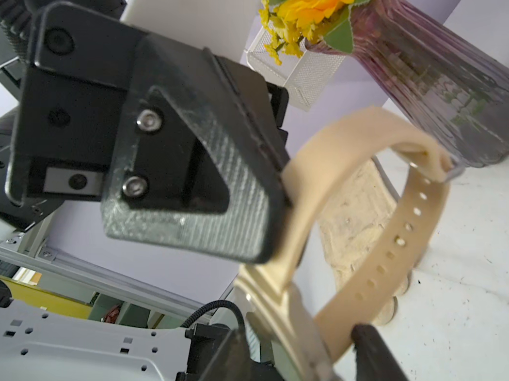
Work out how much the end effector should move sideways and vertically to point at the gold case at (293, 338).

left: 0.2 cm; up: 2.5 cm

